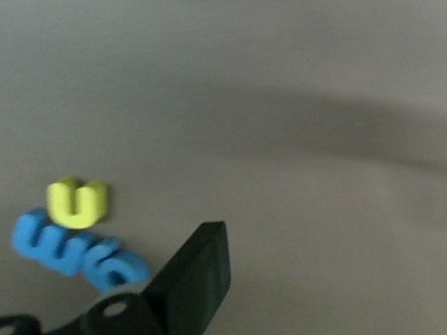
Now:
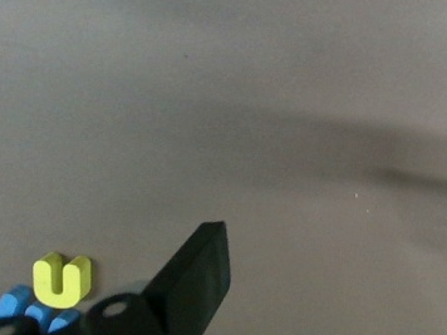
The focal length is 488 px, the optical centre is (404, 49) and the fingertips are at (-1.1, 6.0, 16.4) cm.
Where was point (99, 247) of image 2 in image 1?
[112, 173]
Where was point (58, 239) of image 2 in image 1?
[72, 165]
